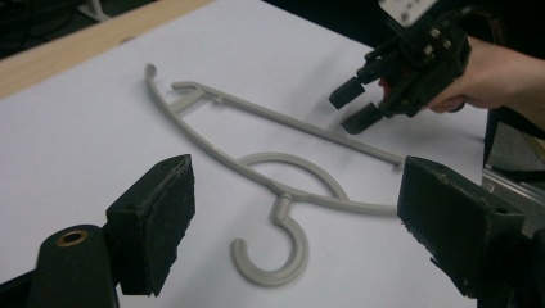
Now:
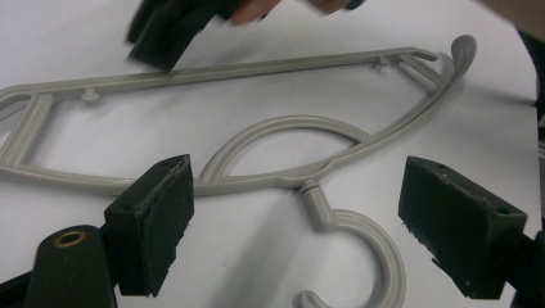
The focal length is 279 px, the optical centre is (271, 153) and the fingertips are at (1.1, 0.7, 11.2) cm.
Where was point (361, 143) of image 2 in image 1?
[338, 197]
